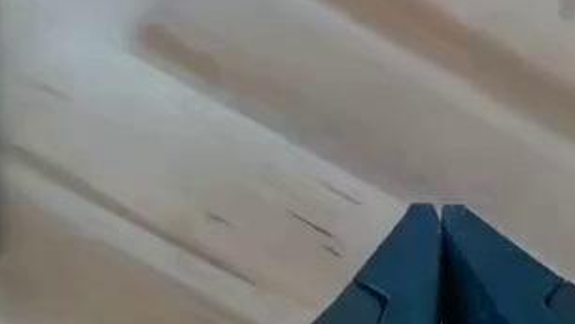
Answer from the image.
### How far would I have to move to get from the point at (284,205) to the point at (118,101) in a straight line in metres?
0.063 meters.

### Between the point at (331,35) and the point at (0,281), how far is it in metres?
0.130 meters.

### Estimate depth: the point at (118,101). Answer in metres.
0.207 meters.

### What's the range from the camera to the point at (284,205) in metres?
0.205 meters.

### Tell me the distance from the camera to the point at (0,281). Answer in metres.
0.213 meters.

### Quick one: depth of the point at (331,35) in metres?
0.201 meters.

